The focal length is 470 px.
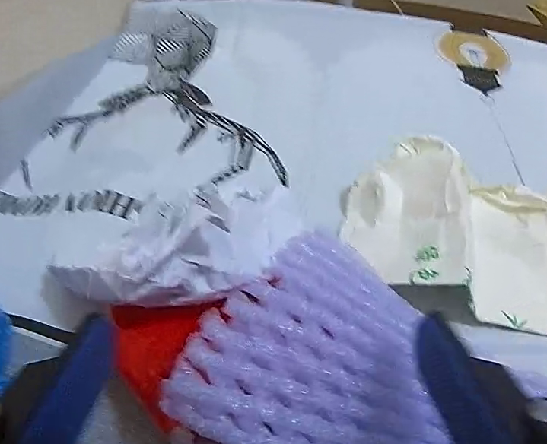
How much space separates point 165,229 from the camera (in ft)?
0.461

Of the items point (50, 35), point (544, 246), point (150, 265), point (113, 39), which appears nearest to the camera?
point (150, 265)

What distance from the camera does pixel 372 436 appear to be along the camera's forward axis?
108 mm

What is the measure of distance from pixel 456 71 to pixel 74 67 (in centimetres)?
27.6

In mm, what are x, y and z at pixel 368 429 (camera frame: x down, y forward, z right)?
(53, 109, 24)

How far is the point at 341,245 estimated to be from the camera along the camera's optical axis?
0.490 feet

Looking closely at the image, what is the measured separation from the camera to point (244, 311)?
0.402 ft

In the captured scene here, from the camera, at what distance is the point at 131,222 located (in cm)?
20.8

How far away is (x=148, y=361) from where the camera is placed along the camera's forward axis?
0.129 meters

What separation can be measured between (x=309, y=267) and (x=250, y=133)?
5.55 inches

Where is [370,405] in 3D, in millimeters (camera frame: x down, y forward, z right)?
(48, 113, 25)

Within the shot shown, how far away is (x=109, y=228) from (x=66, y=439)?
13.5 cm

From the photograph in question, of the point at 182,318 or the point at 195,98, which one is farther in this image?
the point at 195,98

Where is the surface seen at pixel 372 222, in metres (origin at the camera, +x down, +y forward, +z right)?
(0.000, 0.210, 0.045)

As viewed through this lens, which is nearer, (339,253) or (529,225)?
(339,253)

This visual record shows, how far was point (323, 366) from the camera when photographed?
0.117 m

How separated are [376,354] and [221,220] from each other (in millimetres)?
61

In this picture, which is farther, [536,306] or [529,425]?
[536,306]

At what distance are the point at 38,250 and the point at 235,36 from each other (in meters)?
0.228

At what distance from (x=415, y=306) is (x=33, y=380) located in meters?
0.138

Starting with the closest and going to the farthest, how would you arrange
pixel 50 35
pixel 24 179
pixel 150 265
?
pixel 150 265
pixel 24 179
pixel 50 35

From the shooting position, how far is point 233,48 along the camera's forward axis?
1.091 feet

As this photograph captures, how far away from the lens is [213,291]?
5.15 inches
